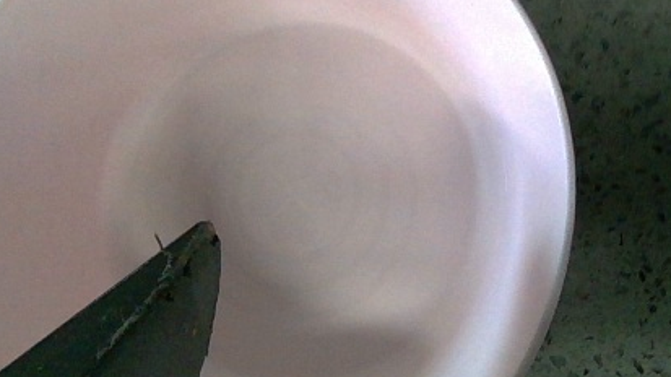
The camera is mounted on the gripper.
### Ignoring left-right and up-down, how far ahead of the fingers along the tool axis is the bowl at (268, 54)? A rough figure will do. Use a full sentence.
The fingertips would draw level with the bowl at (268, 54) after a forward move of 5 cm.

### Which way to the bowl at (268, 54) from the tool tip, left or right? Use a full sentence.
To grasp the bowl at (268, 54), the jaws have to slide left.

